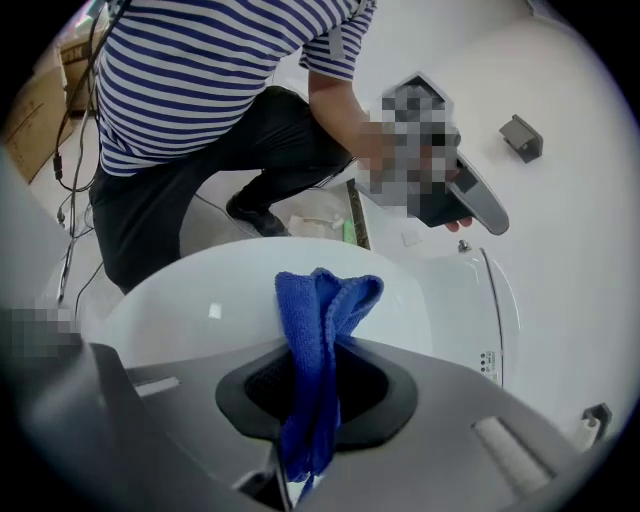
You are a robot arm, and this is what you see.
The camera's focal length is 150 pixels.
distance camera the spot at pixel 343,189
That's 113 centimeters.
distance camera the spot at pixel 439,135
That's 10 centimeters.
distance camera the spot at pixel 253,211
That's 52 centimeters.
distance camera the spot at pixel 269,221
That's 58 centimeters.
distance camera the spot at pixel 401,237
That's 74 centimeters.
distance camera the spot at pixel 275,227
That's 60 centimeters.
